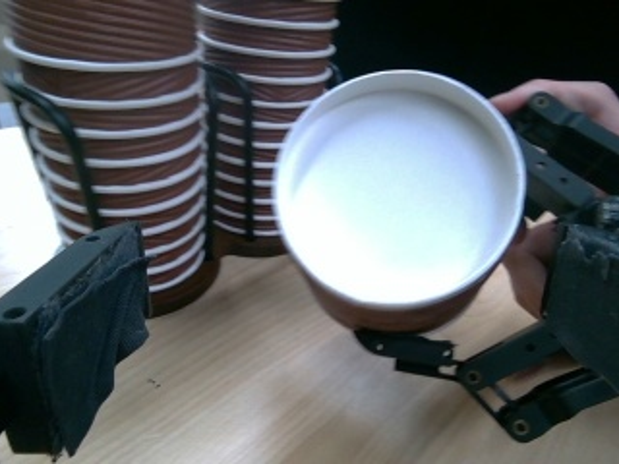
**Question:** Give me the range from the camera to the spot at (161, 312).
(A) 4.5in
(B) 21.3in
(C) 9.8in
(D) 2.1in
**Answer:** (C)

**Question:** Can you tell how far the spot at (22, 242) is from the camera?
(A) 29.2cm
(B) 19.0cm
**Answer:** (A)

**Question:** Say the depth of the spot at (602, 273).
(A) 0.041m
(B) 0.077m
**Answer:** (B)

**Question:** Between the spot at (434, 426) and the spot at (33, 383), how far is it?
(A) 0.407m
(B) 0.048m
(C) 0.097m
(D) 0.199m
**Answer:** (D)

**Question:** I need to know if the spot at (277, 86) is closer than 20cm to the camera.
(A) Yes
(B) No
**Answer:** (B)

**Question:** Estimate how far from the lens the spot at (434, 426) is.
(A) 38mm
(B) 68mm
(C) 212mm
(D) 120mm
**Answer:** (C)

